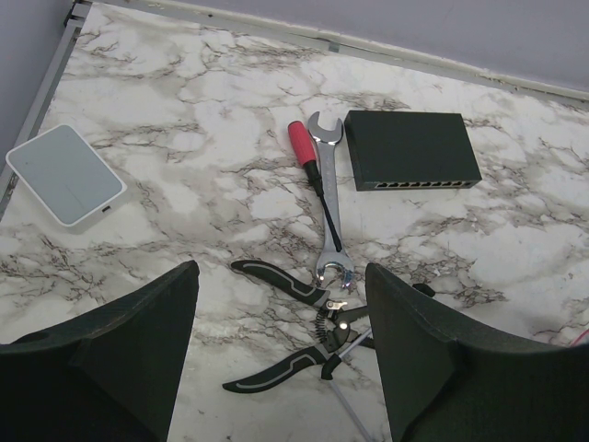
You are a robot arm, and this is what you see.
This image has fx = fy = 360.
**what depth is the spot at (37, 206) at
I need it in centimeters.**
Roughly 35.6 cm.

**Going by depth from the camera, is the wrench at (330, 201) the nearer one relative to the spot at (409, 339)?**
No

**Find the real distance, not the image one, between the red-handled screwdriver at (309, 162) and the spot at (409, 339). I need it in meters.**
Roughly 0.343 m.

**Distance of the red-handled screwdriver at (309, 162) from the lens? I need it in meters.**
0.418 m.

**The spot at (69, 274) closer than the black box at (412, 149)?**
Yes

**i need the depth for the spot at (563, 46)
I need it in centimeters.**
I'd say 52.7 cm.

